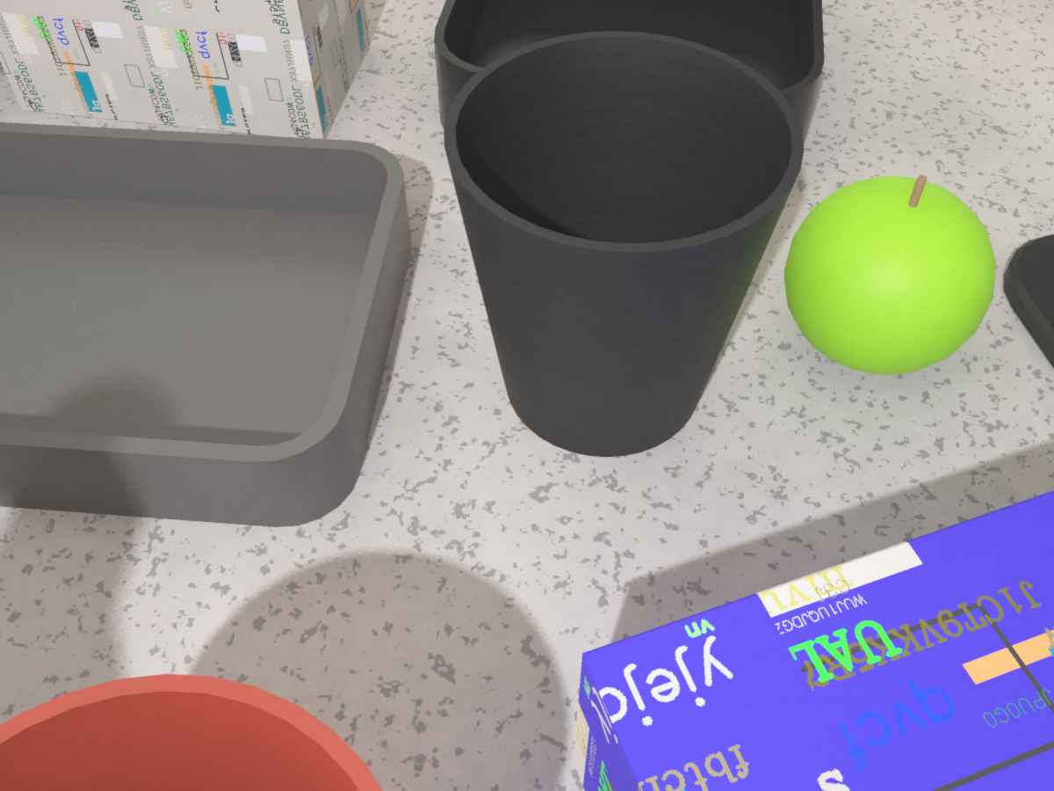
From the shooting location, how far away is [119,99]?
42.1cm

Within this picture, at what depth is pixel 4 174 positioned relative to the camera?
0.387 meters

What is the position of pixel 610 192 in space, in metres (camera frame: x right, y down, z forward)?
(0.026, -0.064, 0.325)

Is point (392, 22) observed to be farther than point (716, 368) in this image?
Yes

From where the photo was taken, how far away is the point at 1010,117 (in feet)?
1.407

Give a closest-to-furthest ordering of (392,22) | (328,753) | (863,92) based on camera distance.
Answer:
(328,753) < (863,92) < (392,22)

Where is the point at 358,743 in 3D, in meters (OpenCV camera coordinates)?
(-0.043, 0.088, 0.264)

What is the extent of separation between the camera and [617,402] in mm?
292

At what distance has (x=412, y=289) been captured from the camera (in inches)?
14.44

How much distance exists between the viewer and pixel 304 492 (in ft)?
0.965

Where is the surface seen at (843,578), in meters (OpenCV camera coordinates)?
(0.068, 0.039, 0.222)

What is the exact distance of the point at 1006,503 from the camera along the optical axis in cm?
30.9

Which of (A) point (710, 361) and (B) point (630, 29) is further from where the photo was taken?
(B) point (630, 29)

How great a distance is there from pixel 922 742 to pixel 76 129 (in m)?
0.336

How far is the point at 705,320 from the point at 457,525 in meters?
0.095

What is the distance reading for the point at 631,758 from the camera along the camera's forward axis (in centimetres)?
19.8

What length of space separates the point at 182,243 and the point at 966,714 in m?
0.299

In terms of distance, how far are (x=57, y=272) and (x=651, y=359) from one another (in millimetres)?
223

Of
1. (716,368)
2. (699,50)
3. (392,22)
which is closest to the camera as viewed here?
(699,50)

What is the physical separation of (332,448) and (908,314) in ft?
0.558

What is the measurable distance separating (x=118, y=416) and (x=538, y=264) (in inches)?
6.24

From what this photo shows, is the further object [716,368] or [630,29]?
[630,29]

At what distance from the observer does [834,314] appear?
310 millimetres
